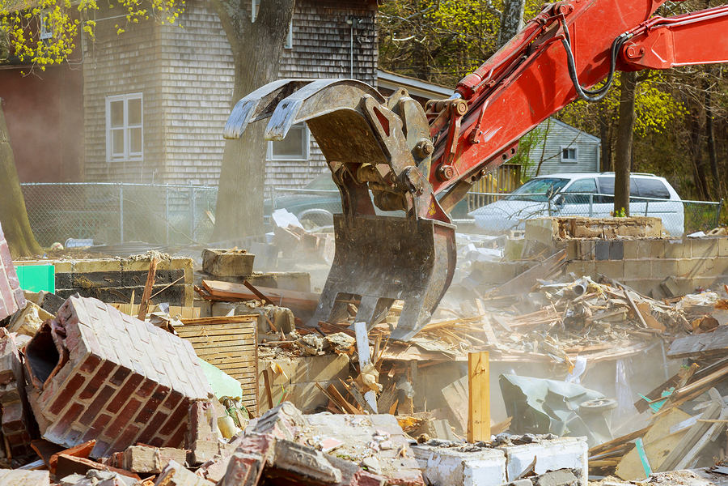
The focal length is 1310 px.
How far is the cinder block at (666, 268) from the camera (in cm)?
1820.3
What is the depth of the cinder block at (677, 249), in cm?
1834.4
